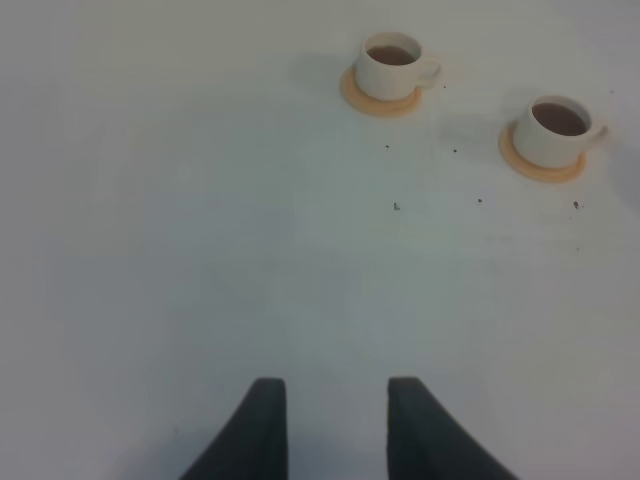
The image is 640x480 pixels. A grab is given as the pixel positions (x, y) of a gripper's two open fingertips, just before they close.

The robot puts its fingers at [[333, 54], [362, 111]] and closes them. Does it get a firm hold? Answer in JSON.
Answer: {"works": false, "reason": "slips"}

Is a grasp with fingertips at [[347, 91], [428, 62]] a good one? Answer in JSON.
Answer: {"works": true}

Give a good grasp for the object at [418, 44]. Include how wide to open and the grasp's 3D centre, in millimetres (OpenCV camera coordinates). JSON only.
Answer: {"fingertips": [[342, 68], [432, 83]], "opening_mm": 77, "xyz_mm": [52, -142, 516]}

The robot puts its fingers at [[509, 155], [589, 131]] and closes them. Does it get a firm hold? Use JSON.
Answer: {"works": true}

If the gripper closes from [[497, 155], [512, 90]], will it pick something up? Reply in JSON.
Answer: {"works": false, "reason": "slips"}

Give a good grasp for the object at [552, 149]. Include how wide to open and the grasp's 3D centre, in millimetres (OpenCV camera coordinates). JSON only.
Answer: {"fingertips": [[503, 125], [598, 161]], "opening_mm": 76, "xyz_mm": [175, -79, 477]}

